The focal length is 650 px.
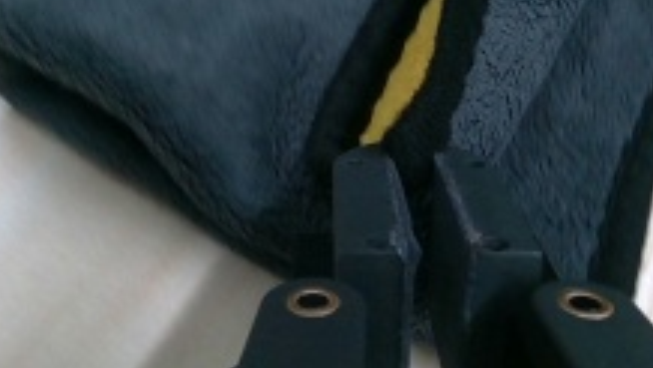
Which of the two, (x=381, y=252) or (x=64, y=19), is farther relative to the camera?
(x=64, y=19)

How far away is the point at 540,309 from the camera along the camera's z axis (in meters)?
0.07

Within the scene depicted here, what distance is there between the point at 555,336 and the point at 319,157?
0.07 meters

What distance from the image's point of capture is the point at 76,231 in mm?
132

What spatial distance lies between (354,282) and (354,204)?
0.044 ft

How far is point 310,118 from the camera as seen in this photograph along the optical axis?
0.14 metres

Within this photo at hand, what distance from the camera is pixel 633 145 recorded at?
167mm

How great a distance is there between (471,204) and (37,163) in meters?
0.09

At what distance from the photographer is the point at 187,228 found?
13.8 centimetres

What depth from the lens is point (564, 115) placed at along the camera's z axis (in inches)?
6.46

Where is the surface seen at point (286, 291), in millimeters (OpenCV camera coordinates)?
(-4, 12, 73)

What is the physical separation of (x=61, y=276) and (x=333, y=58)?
0.246 ft

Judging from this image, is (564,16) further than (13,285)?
Yes

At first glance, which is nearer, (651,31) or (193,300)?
(193,300)

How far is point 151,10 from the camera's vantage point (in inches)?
5.39

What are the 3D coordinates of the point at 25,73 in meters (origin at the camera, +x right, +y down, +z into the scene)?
(-0.060, -0.022, 0.130)

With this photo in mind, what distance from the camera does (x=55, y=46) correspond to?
123 millimetres

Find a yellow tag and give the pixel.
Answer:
(405, 64)
